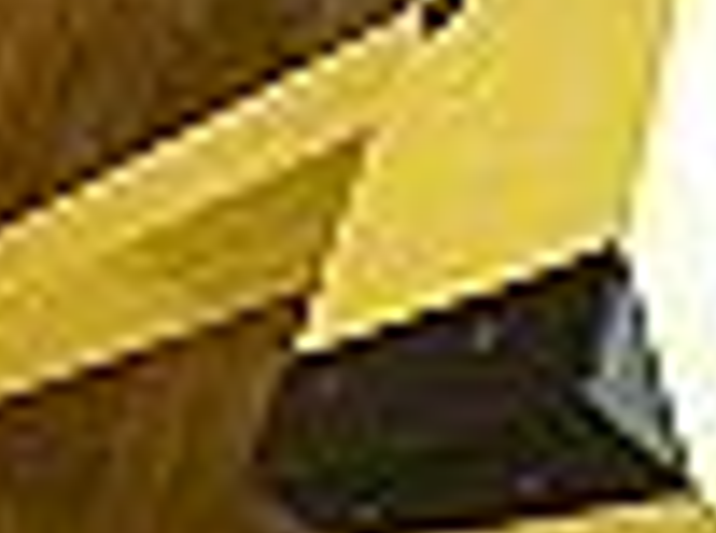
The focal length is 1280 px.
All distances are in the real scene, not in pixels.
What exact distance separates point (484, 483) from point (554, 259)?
69mm

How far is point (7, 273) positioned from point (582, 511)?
0.50 metres

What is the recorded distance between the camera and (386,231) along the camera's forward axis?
458 mm

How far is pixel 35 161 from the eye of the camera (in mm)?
1190

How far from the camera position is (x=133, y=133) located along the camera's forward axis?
4.167 ft

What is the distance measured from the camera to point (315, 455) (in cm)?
39.4

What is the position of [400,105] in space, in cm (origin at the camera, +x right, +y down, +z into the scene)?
(1.6, -6.3, 51.0)

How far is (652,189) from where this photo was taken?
0.37 metres

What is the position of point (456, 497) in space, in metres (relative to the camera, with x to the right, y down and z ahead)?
(0.030, 0.071, 0.386)

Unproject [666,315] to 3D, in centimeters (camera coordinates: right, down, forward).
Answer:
(8.7, 1.4, 36.2)

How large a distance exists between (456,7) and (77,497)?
0.73 metres

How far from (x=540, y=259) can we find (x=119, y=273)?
36.9 centimetres

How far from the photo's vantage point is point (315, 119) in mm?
591

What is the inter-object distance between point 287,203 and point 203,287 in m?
0.10

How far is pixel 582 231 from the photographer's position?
0.37 meters

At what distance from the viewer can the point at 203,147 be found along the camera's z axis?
0.67 metres

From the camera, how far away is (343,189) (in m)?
0.59

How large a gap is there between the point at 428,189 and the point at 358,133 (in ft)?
0.36
